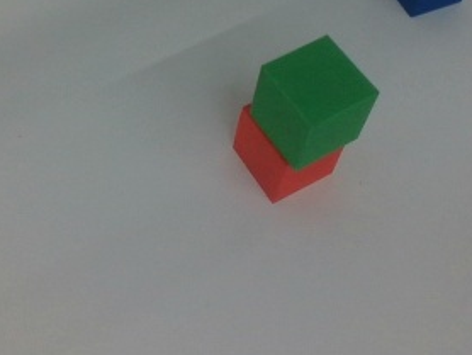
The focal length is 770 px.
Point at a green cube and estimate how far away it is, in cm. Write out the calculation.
Pixel: (314, 97)
Endpoints: (268, 134), (354, 66)
Size in the image = sqrt((354 - 268)^2 + (134 - 66)^2) = 110 px
Real size ≈ 6.6 cm
Depth = focal length * real size / size in the image = 770 * 6.6 / 110 = 46.2 cm
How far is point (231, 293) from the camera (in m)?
0.460
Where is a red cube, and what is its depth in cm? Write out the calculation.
Pixel: (280, 179)
Endpoints: (235, 142), (316, 179)
Size in the image = sqrt((316 - 235)^2 + (179 - 142)^2) = 89 px
Real size ≈ 5.8 cm
Depth = focal length * real size / size in the image = 770 * 5.8 / 89 = 50.2 cm
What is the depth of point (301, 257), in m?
0.477
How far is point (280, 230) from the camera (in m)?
0.487
